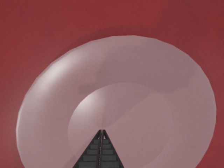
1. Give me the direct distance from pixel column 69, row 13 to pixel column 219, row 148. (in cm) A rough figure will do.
32 cm.
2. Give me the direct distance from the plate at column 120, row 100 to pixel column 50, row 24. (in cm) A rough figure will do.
12 cm.
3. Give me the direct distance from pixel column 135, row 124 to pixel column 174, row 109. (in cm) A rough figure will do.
6 cm.
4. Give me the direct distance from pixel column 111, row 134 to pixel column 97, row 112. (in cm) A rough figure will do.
4 cm.
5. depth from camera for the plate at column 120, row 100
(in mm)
181 mm.
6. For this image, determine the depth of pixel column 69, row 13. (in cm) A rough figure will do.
15 cm.
